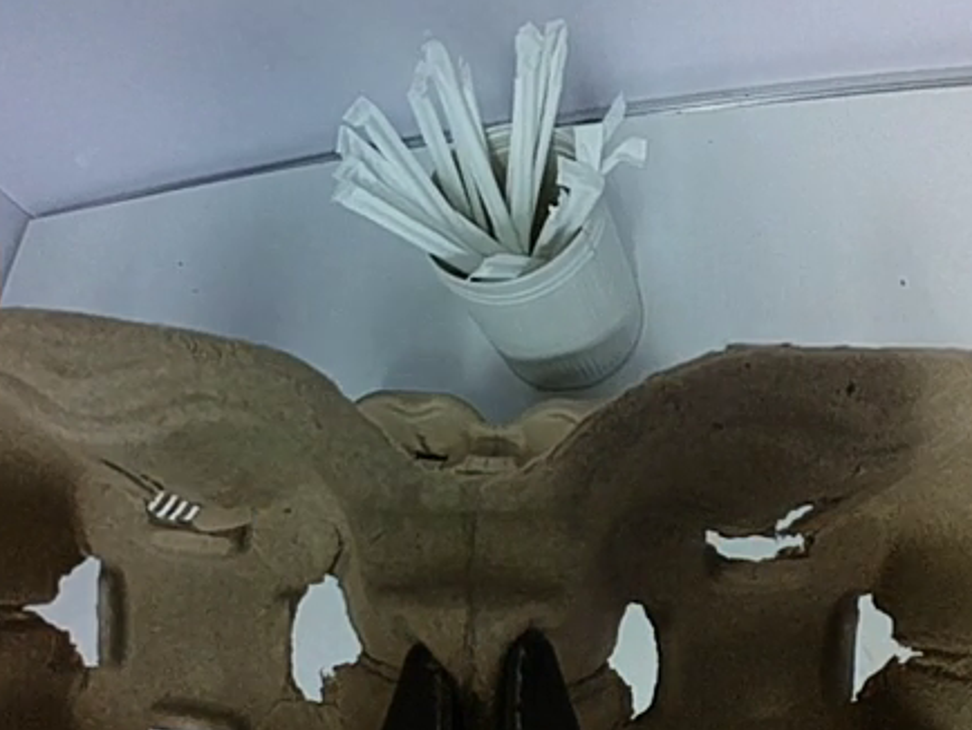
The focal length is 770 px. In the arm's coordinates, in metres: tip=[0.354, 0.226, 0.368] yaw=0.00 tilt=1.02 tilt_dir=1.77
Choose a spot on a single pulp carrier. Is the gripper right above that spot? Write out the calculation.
Single pulp carrier: pixel (462, 558)
Spot straight below the gripper: (482, 680)
Error right in the picture ≈ 0.002 m
Error up in the picture ≈ 0.014 m
Picture right, in the arm's axes = (cos(yaw), sin(yaw)) = (cos(0.00), sin(0.00)) = (1.000, 0.000)
Picture up, in the arm's axes = (-sin(yaw), cos(yaw)) = (0.000, 1.000)
Move = error right * picture right + error up * picture up = 0.002 * (1.000, 0.000) + 0.014 * (0.000, 1.000) = (0.002, 0.014) m
New position = tip + move = (0.354, 0.226) + (0.002, 0.014) = (0.356, 0.240) m
Distance to move = sqrt(0.002^2 + 0.014^2) = 0.014 m
Lined up (within 0.02 m)? 0.014 < 0.02, so yes
